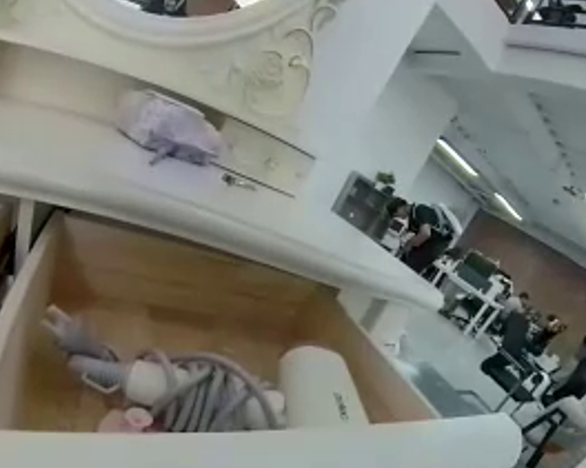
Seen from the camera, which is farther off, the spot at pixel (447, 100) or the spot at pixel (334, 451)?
the spot at pixel (447, 100)
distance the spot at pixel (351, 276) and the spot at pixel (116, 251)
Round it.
24cm
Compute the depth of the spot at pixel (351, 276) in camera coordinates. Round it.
34cm
